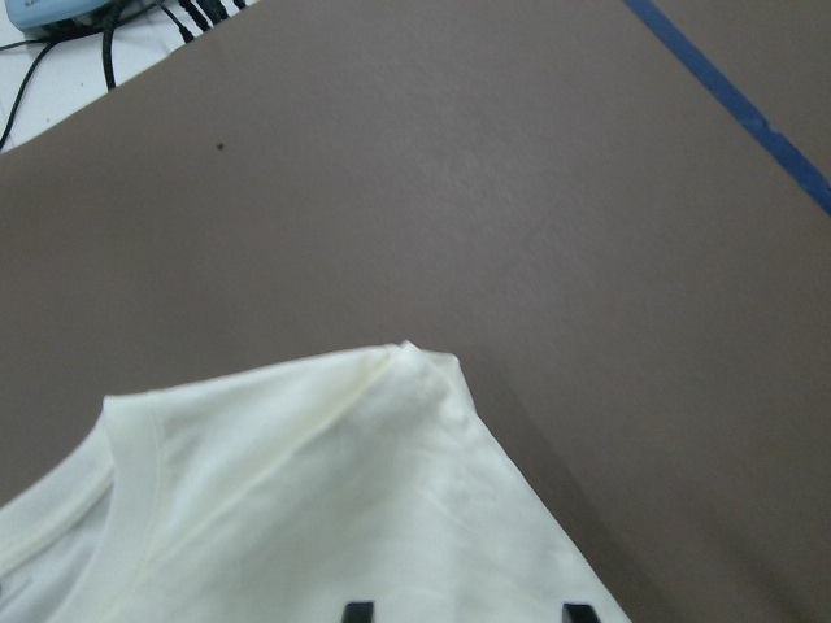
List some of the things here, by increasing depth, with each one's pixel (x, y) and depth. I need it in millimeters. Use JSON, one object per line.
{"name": "white t-shirt", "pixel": [300, 491], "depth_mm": 248}
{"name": "blue tape strip", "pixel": [805, 174], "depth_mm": 248}

